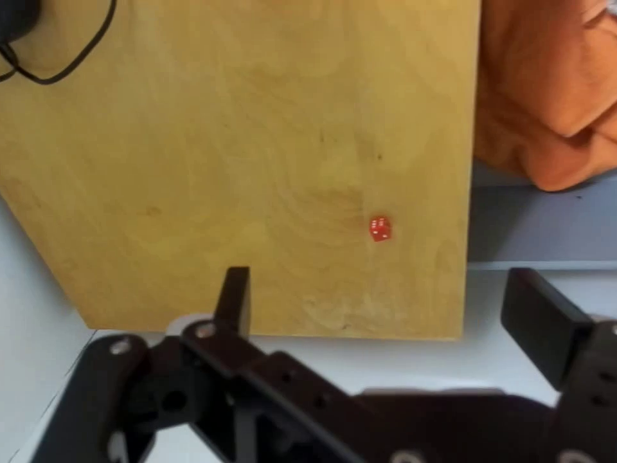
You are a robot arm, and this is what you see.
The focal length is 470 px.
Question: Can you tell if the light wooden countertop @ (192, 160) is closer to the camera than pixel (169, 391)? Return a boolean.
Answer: false

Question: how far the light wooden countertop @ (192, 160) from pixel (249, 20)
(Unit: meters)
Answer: around 0.14m

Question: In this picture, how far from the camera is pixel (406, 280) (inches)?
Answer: around 19in

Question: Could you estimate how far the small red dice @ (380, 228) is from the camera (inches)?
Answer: around 17in

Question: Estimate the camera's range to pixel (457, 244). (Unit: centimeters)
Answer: around 44cm

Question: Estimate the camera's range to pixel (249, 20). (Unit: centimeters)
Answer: around 35cm

